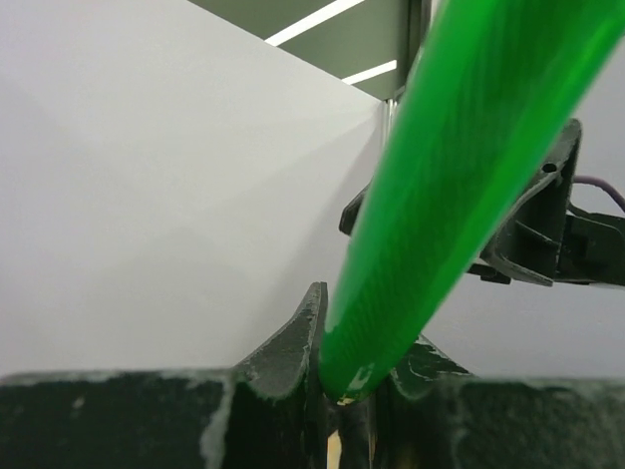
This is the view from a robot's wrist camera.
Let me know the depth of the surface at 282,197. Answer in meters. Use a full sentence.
The camera is separated from the surface at 282,197 by 0.97 m.
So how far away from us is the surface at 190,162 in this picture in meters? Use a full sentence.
The distance between the lens and the surface at 190,162 is 0.83 m.
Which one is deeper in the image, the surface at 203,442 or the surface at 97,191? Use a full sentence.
As for the surface at 97,191 and the surface at 203,442, the farther away is the surface at 97,191.
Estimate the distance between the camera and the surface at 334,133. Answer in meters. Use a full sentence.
From the lens, the surface at 334,133 is about 1.08 m away.
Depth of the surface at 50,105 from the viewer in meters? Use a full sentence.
Relative to the camera, the surface at 50,105 sits at a depth of 0.69 m.
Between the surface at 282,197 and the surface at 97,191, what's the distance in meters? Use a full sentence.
The distance separating the surface at 282,197 and the surface at 97,191 is roughly 0.37 m.
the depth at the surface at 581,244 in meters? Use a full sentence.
The surface at 581,244 has a depth from the camera of 0.33 m.
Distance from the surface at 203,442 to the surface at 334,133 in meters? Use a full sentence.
Taking depth into account, the surface at 334,133 and the surface at 203,442 are 1.09 m apart.
